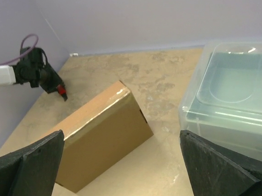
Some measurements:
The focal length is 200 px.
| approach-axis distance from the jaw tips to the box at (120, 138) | 17.6 cm |
